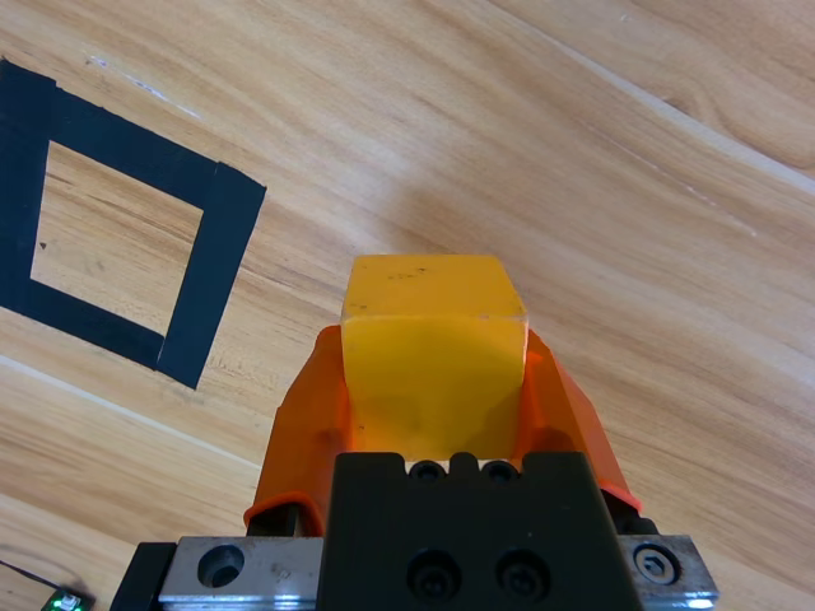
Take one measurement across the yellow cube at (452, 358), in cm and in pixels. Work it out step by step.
True span ≈ 4.2 cm
Edges: (344, 358), (524, 358)
Span in pixels = 524 - 344 = 180 px
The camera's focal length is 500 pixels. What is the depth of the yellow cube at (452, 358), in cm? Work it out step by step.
Depth = focal length · true span / span in pixels = 500 · 4.2 / 180 = 11.7 cm
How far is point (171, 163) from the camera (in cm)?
18.7
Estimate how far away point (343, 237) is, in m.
0.193
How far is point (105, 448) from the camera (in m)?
0.249
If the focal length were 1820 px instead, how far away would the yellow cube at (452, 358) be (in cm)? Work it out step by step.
Depth = focal length · true span / span in pixels = 1820 · 4.2 / 180 = 42.5 cm
